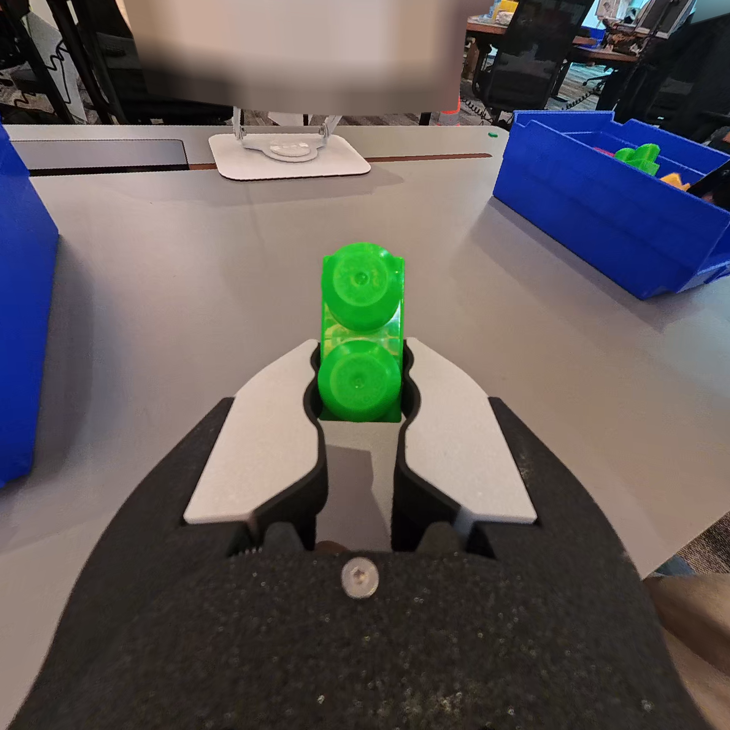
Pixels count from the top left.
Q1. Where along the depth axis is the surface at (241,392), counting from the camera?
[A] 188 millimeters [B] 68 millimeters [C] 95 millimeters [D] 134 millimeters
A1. C

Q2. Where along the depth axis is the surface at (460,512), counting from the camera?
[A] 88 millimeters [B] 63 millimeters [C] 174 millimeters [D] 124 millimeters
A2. B

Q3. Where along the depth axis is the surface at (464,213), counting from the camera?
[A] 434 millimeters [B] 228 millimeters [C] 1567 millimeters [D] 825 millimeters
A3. A

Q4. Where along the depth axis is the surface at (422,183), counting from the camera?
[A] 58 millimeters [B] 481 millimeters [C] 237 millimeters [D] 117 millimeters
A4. B

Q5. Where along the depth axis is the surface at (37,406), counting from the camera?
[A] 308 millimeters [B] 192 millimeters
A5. B

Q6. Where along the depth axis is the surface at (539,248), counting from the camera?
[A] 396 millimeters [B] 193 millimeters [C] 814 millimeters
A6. A

